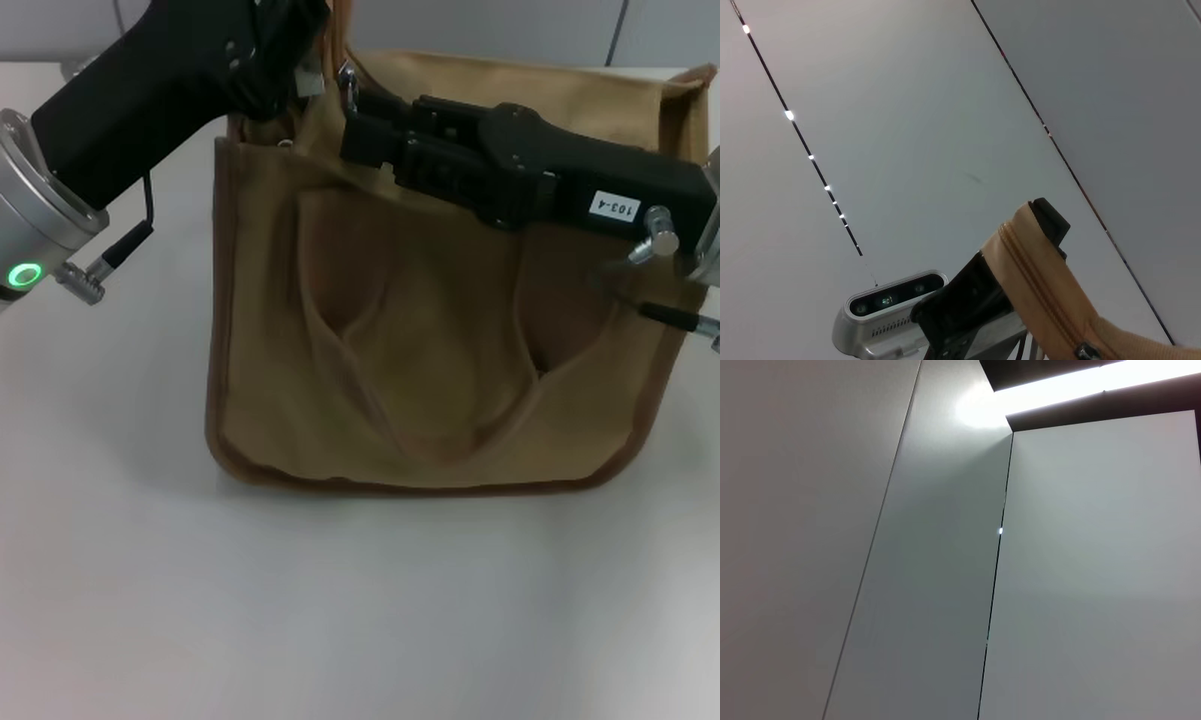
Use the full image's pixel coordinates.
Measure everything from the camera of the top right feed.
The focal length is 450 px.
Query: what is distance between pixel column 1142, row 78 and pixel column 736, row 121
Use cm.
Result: ~68.7 centimeters
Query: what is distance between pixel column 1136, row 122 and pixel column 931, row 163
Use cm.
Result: ~37.1 centimeters
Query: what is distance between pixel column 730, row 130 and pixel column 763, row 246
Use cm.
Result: ~22.0 centimeters
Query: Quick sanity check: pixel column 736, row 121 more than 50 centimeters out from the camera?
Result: yes
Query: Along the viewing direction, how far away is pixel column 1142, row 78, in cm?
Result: It's roughly 65.1 centimeters from the lens.
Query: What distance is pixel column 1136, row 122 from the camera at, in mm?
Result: The camera is 701 millimeters from pixel column 1136, row 122.
